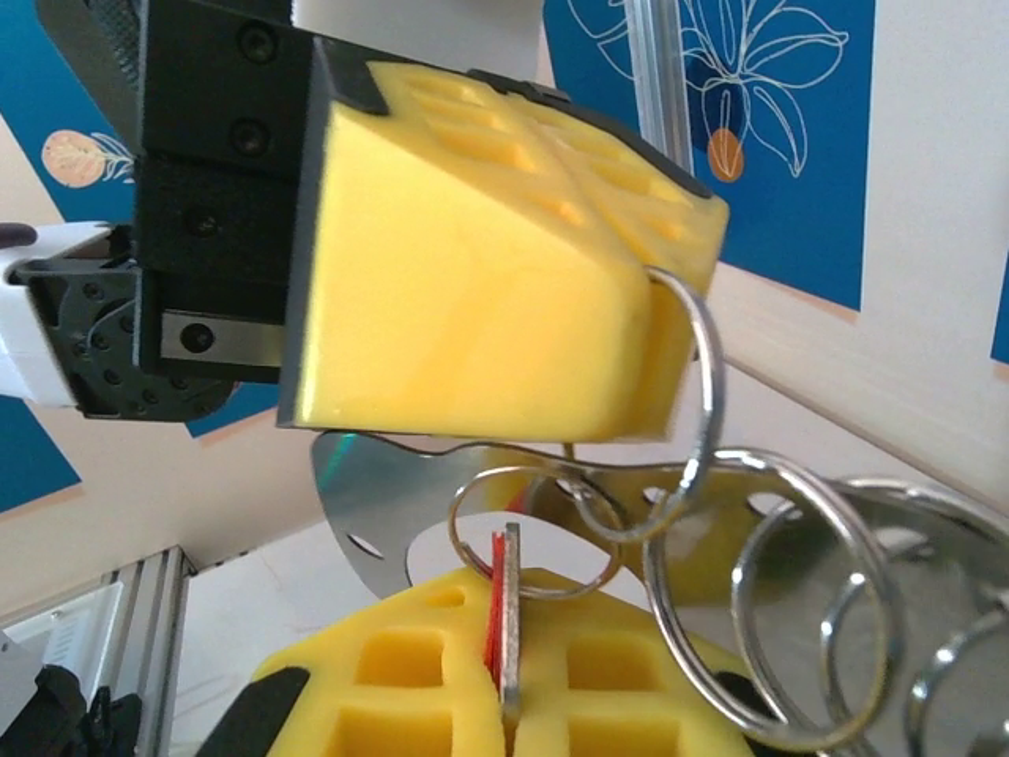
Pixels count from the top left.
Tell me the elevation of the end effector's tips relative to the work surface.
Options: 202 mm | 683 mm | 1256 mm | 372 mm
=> 372 mm
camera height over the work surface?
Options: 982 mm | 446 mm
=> 446 mm
